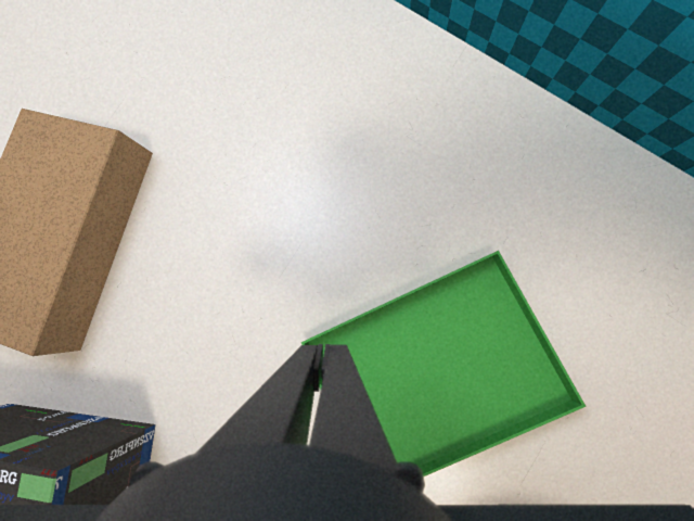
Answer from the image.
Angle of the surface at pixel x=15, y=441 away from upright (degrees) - 0 deg
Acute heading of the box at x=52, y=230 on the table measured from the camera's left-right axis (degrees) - 74 deg
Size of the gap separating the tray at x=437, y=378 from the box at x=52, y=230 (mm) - 153 mm
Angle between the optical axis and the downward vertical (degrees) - 11 deg
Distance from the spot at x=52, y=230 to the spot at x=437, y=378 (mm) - 259 mm
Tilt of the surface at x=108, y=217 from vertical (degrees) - 0 deg
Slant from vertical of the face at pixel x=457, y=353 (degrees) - 90 deg
